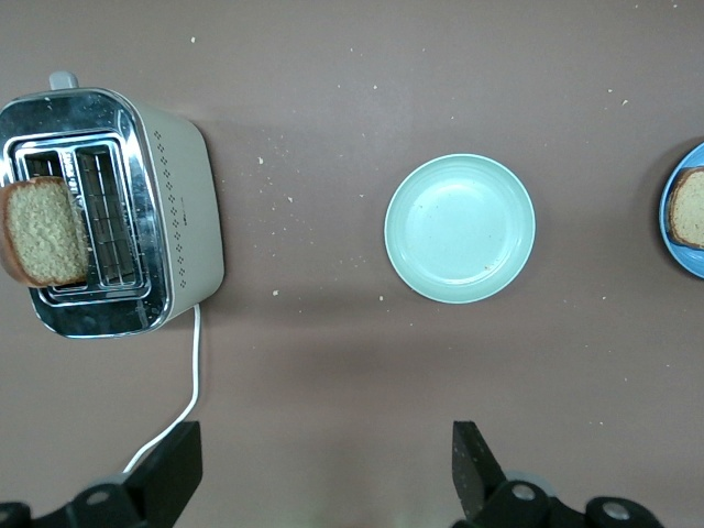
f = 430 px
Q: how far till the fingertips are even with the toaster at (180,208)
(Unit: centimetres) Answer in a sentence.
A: The remaining forward travel before the fingers are even with the toaster at (180,208) is 31 centimetres.
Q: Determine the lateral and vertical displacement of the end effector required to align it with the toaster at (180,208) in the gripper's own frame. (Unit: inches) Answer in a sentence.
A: The in-plane displacement from the gripper axis to the toaster at (180,208) amounts to 7 inches left and 4 inches up.
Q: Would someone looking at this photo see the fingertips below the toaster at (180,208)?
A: Yes.
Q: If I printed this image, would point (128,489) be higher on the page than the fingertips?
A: No.
